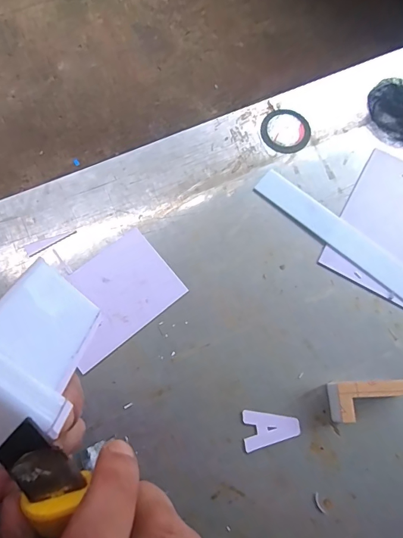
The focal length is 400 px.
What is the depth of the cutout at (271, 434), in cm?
59.0
